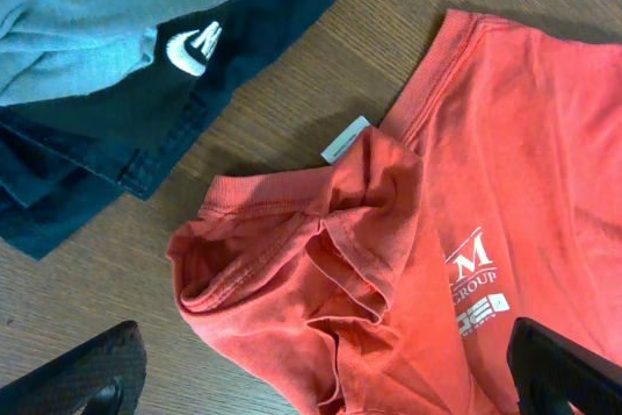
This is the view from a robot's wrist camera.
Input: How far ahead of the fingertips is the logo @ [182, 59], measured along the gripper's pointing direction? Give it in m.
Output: Projected onto the approach axis, the distance from the fingertips to the logo @ [182, 59] comes to 0.086 m.
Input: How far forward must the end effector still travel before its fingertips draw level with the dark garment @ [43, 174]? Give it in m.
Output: The dark garment @ [43, 174] lies ahead of the gripper tips, along the gripper axis, by 0.075 m.
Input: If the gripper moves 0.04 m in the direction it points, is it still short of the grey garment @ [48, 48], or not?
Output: yes
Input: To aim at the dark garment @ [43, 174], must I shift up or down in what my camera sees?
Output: In the gripper's camera frame, the direction toward the dark garment @ [43, 174] is up.
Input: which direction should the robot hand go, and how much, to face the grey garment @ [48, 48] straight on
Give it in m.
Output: To aim the arm at the grey garment @ [48, 48], jog it 0.085 m left and 0.065 m up.
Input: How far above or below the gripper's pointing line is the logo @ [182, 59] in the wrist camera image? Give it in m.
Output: In the end effector frame, the vertical misalignment between the approach axis and the logo @ [182, 59] is 0.059 m up.
